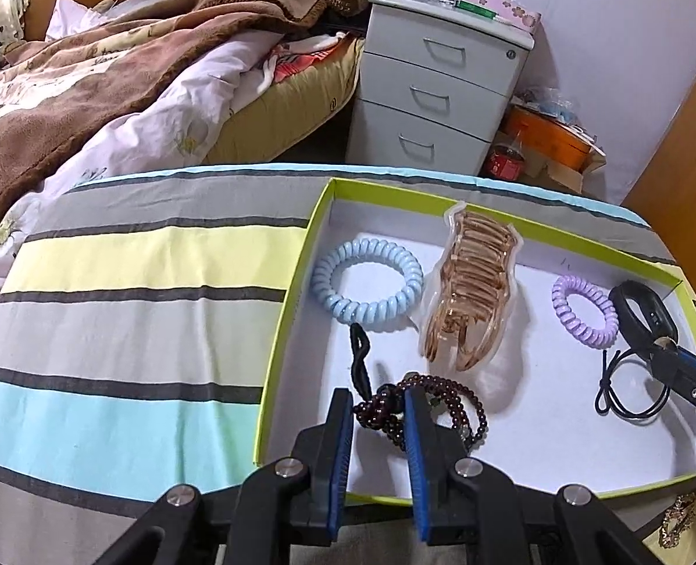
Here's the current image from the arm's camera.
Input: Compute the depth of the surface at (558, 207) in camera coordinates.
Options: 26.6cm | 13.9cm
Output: 26.6cm
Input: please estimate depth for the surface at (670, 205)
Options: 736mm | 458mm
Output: 736mm
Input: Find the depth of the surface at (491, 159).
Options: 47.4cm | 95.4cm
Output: 95.4cm
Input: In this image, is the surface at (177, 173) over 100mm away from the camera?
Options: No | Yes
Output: Yes
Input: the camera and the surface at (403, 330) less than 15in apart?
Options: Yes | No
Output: Yes
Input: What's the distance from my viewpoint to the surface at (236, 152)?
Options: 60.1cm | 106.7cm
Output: 60.1cm
